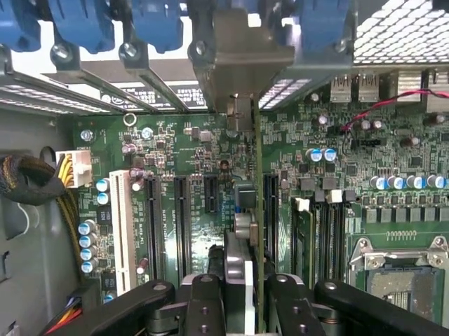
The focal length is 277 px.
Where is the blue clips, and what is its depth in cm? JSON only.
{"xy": [155, 20], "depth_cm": 6.8}
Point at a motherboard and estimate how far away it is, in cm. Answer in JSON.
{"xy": [175, 148], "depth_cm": 19.1}
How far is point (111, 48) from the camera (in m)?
0.08
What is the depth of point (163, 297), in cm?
9.2
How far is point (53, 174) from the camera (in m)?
0.16
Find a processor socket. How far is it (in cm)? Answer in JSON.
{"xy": [401, 287], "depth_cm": 19.9}
